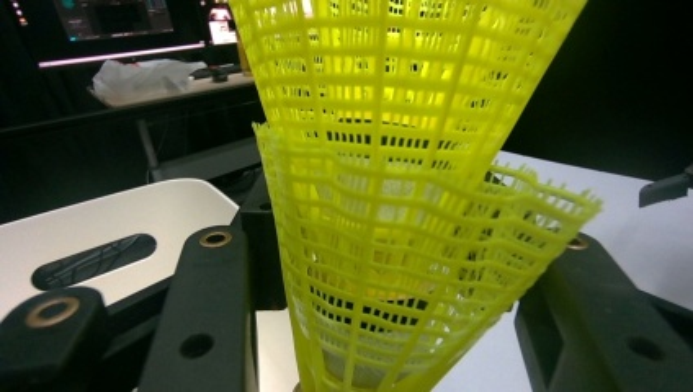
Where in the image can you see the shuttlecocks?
[409,213]

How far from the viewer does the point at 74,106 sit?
4.953 feet

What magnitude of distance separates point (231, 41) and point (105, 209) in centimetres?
153.2

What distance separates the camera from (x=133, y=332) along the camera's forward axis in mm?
65

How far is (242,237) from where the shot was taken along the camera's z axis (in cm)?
8.0

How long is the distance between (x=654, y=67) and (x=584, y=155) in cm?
19.4

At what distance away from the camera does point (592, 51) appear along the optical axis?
2.336ft

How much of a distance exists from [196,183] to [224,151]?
157.0 centimetres

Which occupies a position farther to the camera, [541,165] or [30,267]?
[541,165]

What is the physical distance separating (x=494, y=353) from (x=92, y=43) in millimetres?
1673

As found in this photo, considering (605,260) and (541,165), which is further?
(541,165)

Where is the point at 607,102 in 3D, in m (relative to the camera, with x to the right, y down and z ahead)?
(0.528, -0.188, 0.705)

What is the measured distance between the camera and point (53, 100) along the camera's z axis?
1451mm

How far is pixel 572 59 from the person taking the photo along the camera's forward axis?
744mm

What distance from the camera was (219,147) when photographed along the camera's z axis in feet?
5.845

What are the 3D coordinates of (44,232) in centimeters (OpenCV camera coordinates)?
(-21.4, 2.7, 25.0)

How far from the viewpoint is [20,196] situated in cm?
114.9

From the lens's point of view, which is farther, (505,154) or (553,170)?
(505,154)
